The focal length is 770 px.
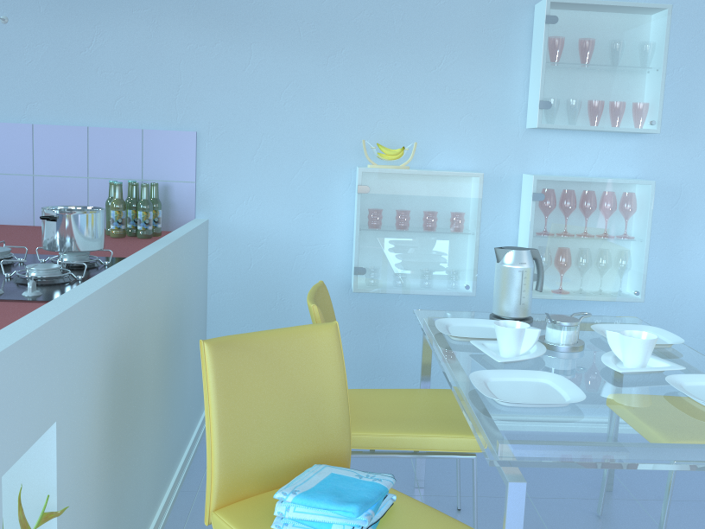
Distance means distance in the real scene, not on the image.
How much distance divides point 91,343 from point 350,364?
5.26ft

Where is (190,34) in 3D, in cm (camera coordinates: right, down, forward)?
(-59, -83, 277)

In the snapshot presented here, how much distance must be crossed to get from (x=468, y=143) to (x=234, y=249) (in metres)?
0.97

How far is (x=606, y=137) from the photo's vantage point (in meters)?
2.88

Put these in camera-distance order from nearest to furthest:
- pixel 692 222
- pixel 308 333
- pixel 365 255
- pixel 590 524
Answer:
pixel 308 333 → pixel 590 524 → pixel 365 255 → pixel 692 222

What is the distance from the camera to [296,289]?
293 centimetres

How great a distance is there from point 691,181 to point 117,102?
2.18 meters

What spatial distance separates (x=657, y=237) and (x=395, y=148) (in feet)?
3.53

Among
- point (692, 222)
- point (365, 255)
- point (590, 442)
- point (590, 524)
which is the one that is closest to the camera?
point (590, 442)

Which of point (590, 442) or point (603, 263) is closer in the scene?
point (590, 442)

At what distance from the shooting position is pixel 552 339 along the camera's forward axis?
2.02 meters

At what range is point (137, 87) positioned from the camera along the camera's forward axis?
2797mm

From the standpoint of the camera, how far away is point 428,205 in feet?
8.98

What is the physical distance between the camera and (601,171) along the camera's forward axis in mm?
2895

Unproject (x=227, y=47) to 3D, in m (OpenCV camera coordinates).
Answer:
(-0.45, -0.79, 2.78)

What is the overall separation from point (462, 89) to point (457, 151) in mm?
231

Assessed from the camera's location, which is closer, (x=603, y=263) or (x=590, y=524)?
(x=590, y=524)

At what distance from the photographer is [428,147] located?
2862mm

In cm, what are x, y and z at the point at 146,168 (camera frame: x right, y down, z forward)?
(-76, -35, 283)

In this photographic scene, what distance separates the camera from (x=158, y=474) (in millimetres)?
2162

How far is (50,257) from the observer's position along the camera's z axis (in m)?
2.04

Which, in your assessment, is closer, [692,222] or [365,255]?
[365,255]

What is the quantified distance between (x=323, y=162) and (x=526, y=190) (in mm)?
762
